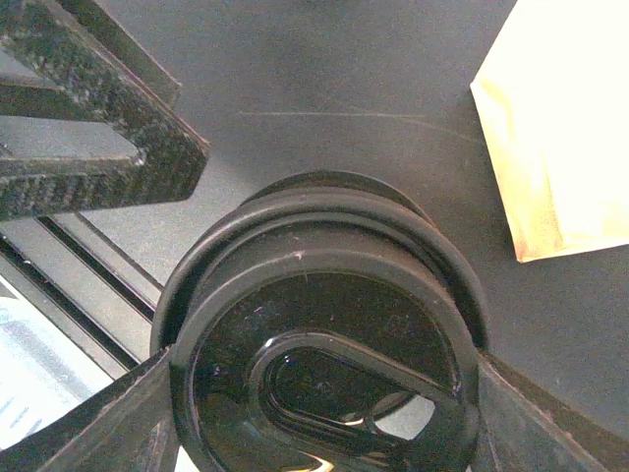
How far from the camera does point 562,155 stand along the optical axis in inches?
6.28

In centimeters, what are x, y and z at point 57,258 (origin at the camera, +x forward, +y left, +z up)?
(23.8, 15.8, -1.3)

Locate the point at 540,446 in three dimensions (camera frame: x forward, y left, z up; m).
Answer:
(0.066, -0.040, -0.036)

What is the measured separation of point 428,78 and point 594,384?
0.20 metres

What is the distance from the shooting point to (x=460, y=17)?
0.24 metres

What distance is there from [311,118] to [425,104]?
71 millimetres

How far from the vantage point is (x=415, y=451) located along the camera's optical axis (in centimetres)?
8.8

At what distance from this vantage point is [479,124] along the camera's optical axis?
23.3 centimetres

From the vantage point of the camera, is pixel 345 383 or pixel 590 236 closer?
pixel 345 383

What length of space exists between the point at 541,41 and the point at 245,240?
0.16 m

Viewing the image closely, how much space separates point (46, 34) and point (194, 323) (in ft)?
0.19

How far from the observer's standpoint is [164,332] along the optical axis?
9.6cm

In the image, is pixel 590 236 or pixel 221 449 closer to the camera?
pixel 221 449

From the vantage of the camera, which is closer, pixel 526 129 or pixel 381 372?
pixel 381 372

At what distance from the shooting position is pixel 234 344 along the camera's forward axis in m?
0.09

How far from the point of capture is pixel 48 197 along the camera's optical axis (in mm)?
78

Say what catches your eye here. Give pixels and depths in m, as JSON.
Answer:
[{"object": "black plastic lid", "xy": [324, 334], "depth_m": 0.083}]

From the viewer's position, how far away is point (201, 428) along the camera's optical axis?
0.291 ft
